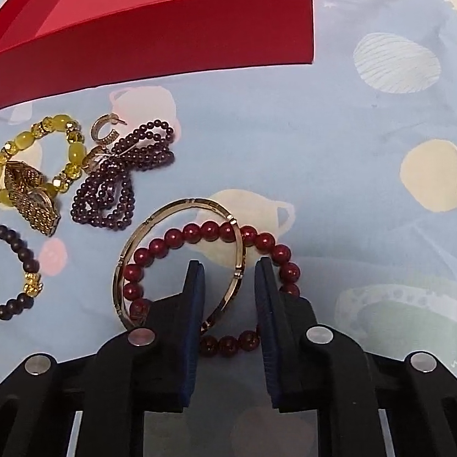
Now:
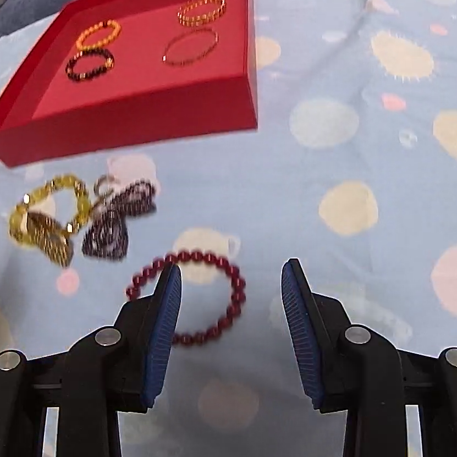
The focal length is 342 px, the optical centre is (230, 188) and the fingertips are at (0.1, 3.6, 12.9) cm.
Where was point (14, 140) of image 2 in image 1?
[1, 73]
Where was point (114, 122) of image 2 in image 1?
[125, 43]
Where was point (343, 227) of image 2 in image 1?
[432, 199]
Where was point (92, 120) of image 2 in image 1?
[98, 41]
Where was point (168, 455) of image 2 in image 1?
out of view
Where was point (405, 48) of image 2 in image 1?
out of view
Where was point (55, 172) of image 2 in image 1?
[46, 113]
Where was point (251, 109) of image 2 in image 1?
[310, 33]
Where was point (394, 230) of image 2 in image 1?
out of view
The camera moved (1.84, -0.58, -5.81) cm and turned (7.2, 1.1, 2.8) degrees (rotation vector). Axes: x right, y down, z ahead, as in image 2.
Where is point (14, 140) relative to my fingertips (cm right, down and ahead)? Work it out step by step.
In image 1: (1, 73)
Lens distortion: too large to triangulate
Depth by eye ~ 24.1 cm
Right of the camera ~ -18.0 cm
Down from the camera ~ -4.0 cm
Offset = (right, down, depth) - fingertips = (-18.0, -4.0, 24.1) - (0.1, 3.6, 12.9) = (-18.1, -7.6, 11.2) cm
If I closed now, would that point be between the fingertips? no
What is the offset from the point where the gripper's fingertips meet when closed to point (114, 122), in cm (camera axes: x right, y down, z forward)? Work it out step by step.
In image 1: (125, 43)
Lens distortion: too large to triangulate
Depth by eye ~ 22.7 cm
Right of the camera ~ -8.2 cm
Down from the camera ~ -4.7 cm
Offset = (right, down, depth) - fingertips = (-8.2, -4.7, 22.7) - (0.1, 3.6, 12.9) = (-8.3, -8.3, 9.8) cm
If I closed now, would that point be between the fingertips? no
